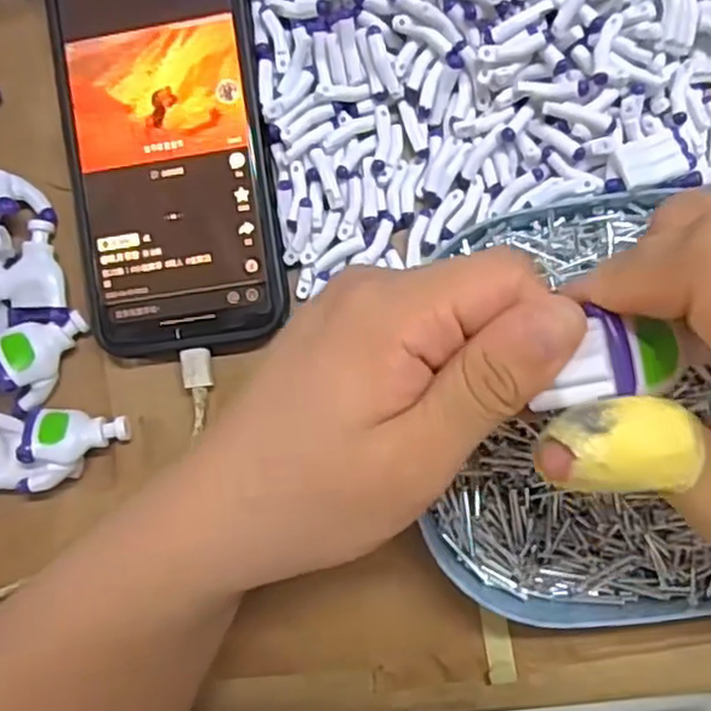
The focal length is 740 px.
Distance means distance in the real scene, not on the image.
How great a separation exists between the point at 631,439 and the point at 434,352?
0.050 m

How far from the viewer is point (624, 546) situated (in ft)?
0.850

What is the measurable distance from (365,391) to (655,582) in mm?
150

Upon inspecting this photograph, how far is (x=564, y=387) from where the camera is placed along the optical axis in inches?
7.18

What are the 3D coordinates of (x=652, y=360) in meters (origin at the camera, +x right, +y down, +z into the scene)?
(0.071, 0.001, 0.177)

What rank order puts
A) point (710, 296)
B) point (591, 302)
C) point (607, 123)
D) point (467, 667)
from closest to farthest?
1. point (710, 296)
2. point (591, 302)
3. point (607, 123)
4. point (467, 667)

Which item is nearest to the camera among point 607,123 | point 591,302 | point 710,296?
point 710,296

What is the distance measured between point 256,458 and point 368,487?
0.104 feet

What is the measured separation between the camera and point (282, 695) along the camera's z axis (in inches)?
11.66

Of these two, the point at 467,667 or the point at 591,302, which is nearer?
the point at 591,302

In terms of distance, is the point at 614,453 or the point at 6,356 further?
the point at 6,356

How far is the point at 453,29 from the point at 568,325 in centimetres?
15.0

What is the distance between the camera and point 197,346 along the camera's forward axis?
293 mm

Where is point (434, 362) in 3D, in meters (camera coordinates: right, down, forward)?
(0.020, 0.002, 0.184)

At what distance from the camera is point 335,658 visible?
0.294 metres

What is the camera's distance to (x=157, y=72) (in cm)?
29.4

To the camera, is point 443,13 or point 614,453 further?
point 443,13

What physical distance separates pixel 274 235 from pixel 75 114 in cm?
9.2

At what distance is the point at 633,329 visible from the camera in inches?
6.95

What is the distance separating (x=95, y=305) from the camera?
0.976 ft

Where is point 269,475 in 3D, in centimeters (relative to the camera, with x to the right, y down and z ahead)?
(-2.1, 3.0, 18.3)

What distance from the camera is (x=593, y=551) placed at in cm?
26.4

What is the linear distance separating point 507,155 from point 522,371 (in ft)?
0.431
